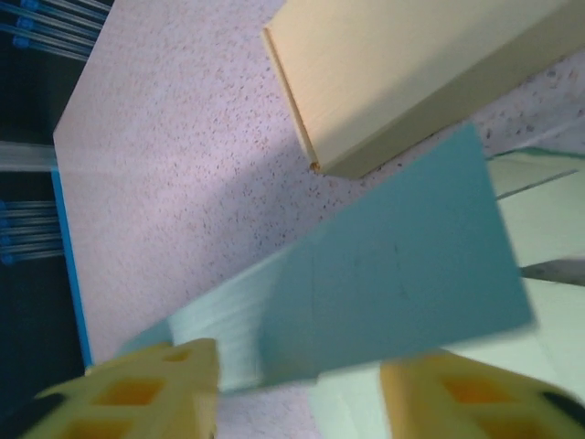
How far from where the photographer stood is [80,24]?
50.0 centimetres

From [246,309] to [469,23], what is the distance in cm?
14.3

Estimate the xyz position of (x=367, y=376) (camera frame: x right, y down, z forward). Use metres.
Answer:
(0.050, 0.103, 0.240)

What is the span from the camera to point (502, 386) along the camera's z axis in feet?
0.21

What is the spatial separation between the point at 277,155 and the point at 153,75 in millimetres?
234

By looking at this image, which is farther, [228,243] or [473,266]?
[228,243]

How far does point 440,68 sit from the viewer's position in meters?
0.15

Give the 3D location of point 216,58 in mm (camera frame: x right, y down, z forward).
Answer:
(-72, -154, 331)

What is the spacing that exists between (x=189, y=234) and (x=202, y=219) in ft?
0.10

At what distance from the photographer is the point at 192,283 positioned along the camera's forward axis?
38.7 cm

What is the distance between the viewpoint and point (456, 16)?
5.82 inches

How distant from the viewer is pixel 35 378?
66.0 cm

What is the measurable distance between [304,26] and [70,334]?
2.519 feet

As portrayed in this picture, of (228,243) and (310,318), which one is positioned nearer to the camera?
(310,318)

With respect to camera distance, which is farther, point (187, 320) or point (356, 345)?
point (187, 320)

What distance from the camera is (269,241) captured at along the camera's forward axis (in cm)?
29.9

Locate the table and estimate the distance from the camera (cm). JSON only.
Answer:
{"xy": [155, 137], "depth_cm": 42.2}

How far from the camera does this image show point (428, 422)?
6.2 centimetres

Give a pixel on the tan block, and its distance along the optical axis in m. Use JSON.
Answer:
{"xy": [411, 73], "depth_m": 0.164}
